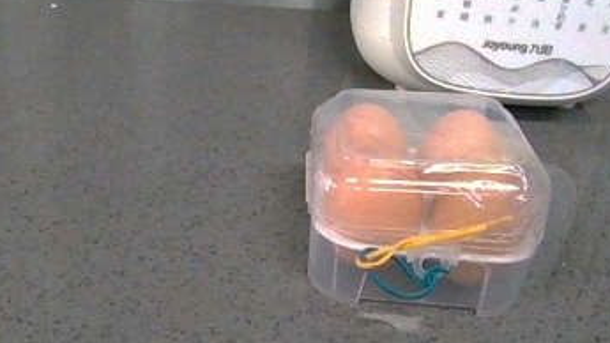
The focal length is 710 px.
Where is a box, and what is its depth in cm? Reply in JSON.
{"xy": [427, 184], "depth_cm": 29.4}
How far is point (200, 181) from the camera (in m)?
0.407
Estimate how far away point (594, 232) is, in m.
0.384
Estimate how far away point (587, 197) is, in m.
0.417
